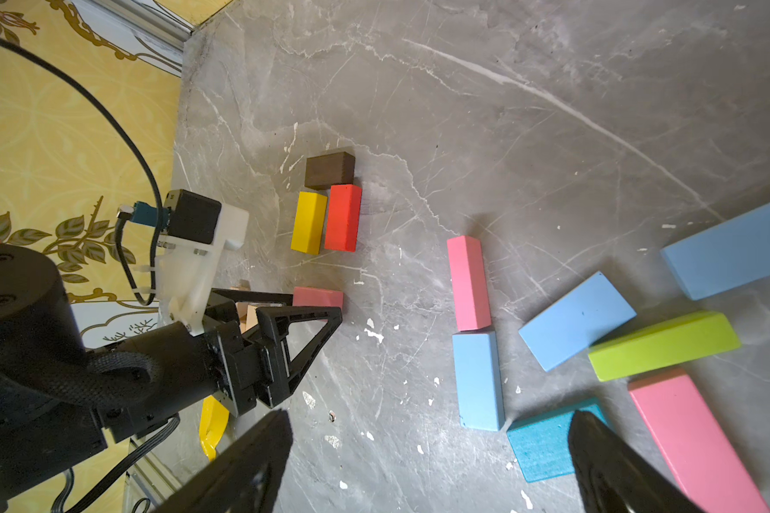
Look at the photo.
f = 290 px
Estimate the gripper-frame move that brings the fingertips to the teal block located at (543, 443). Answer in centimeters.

In the end effector's own frame, reaching the teal block located at (543, 443) takes a move of 7.2 cm to the right, 8.5 cm down and 5.1 cm forward.

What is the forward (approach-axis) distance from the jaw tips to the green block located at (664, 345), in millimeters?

49 mm in the pointing direction.

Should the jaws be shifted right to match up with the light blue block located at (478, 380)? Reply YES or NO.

YES

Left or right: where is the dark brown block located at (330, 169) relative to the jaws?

I'd say left.

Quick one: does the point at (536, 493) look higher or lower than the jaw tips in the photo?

The point at (536, 493) is lower in the photo.

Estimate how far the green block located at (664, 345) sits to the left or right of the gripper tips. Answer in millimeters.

Looks like 117 mm to the right.

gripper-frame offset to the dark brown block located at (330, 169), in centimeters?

Move the gripper 9.6 cm to the left, 3.2 cm up and 24.0 cm forward.

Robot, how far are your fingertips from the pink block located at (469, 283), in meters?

approx 0.113 m

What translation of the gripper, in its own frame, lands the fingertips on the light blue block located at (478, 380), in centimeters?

The hand-frame displacement from the fingertips to the light blue block located at (478, 380) is 3.8 cm to the right, 7.2 cm down and 8.4 cm forward.

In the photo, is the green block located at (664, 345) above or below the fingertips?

The green block located at (664, 345) appears above the fingertips in the photo.

